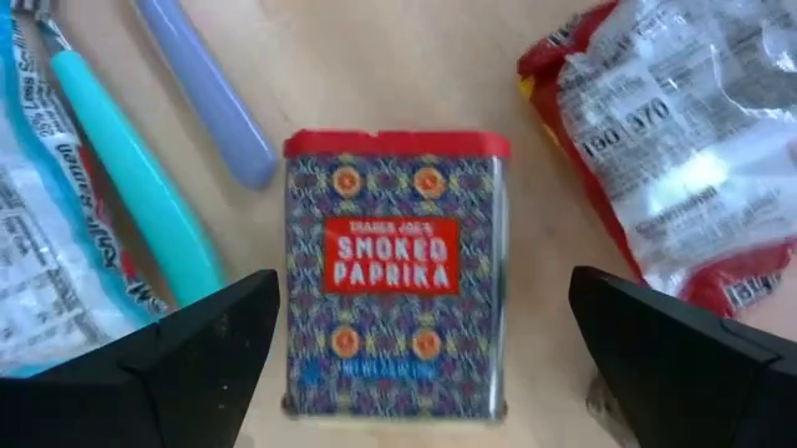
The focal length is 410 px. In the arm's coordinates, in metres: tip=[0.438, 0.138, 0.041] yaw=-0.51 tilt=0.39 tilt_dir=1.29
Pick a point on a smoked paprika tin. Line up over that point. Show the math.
Smoked paprika tin: at (396, 289)
Where the gripper would land: (435, 288)
Error right in the picture ~ -0.010 m
Error up in the picture ~ 0.000 m
Picture right, in the arm's axes = (cos(yaw), sin(yaw)) = (cos(-0.51), sin(-0.51)) = (0.873, -0.488)
Picture up, in the arm's axes = (-sin(yaw), cos(yaw)) = (0.488, 0.873)
Move = error right * picture right + error up * picture up = -0.010 * (0.873, -0.488) + 0.000 * (0.488, 0.873) = (-0.009, 0.005) m
Target = tip + move = (0.438, 0.138) + (-0.009, 0.005) = (0.429, 0.143) m
Length of the move = sqrt((-0.009)**2 + 0.005**2) = 0.010 m
Lined up to begin with (within 0.02 m)? 0.010 < 0.02, so yes
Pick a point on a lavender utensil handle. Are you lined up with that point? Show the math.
Lavender utensil handle: at (206, 87)
Where the gripper would land: (435, 288)
Error right in the picture ~ -0.087 m
Error up in the picture ~ 0.070 m
Picture right, in the arm's axes = (cos(yaw), sin(yaw)) = (cos(-0.51), sin(-0.51)) = (0.873, -0.488)
Picture up, in the arm's axes = (-sin(yaw), cos(yaw)) = (0.488, 0.873)
Move = error right * picture right + error up * picture up = -0.087 * (0.873, -0.488) + 0.070 * (0.488, 0.873) = (-0.042, 0.104) m
Target = tip + move = (0.438, 0.138) + (-0.042, 0.104) = (0.396, 0.242) m
Length of the move = sqrt((-0.042)**2 + 0.104**2) = 0.112 m
Lined up (within 0.02 m)? 0.112 >= 0.02, so no
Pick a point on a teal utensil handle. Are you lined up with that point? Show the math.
Teal utensil handle: at (126, 176)
Where the gripper would land: (435, 288)
Error right in the picture ~ -0.114 m
Error up in the picture ~ 0.035 m
Picture right, in the arm's axes = (cos(yaw), sin(yaw)) = (cos(-0.51), sin(-0.51)) = (0.873, -0.488)
Picture up, in the arm's axes = (-sin(yaw), cos(yaw)) = (0.488, 0.873)
Move = error right * picture right + error up * picture up = -0.114 * (0.873, -0.488) + 0.035 * (0.488, 0.873) = (-0.082, 0.086) m
Target = tip + move = (0.438, 0.138) + (-0.082, 0.086) = (0.356, 0.224) m
Length of the move = sqrt((-0.082)**2 + 0.086**2) = 0.119 m
Lined up (within 0.02 m)? 0.119 >= 0.02, so no
